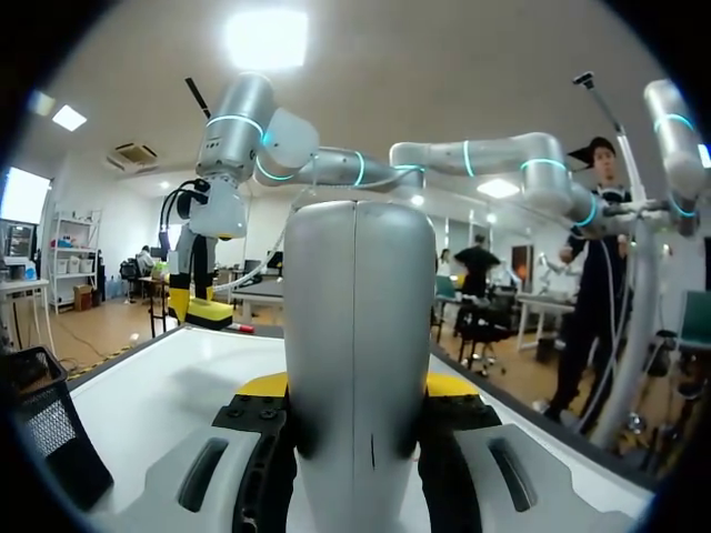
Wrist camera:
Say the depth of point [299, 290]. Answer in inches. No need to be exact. 3 in
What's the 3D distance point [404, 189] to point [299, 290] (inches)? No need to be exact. 24 in
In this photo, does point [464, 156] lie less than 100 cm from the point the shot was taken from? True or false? True
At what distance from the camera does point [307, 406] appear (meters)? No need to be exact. 0.07 m
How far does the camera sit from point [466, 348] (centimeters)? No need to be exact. 255 cm
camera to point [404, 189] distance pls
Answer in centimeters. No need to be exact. 62 cm
